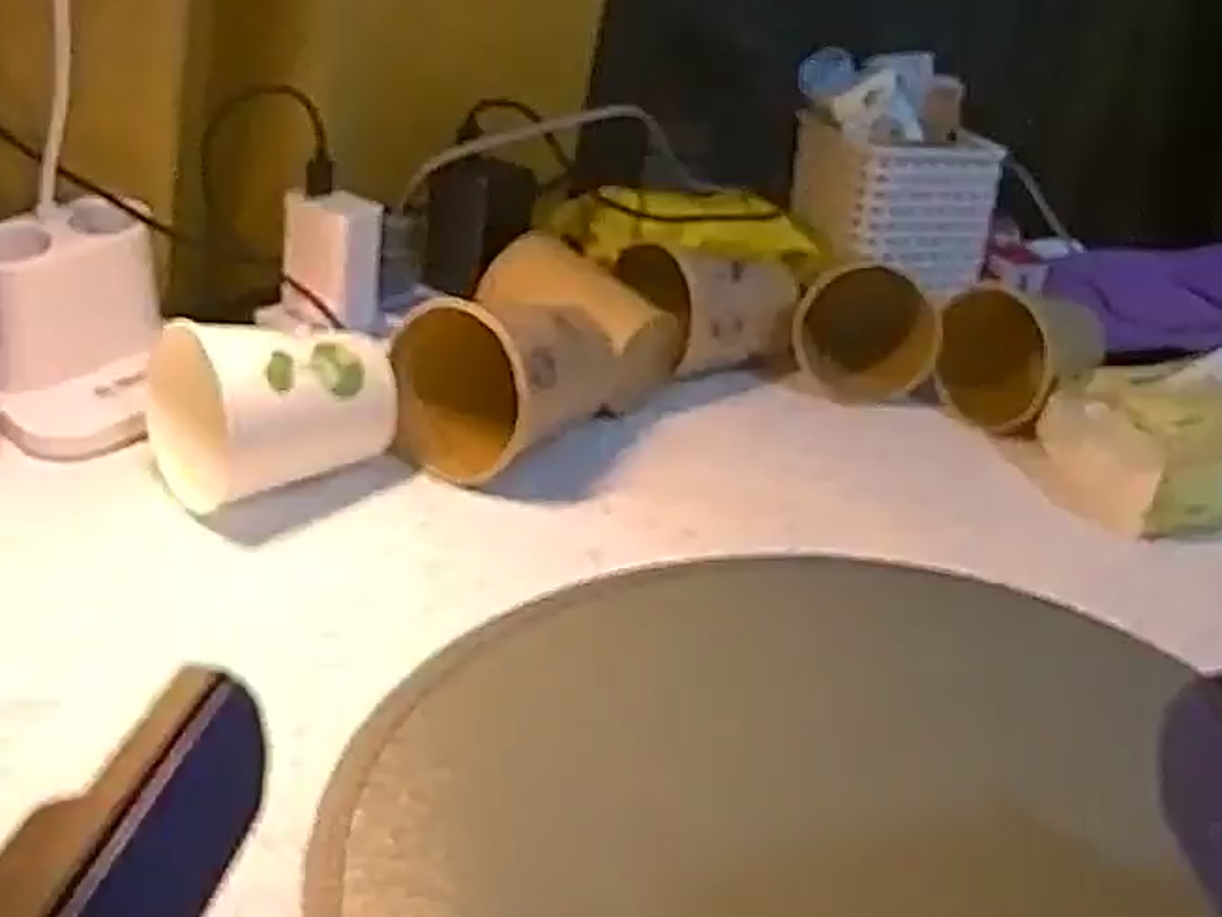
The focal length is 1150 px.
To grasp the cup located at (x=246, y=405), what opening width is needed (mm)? 56
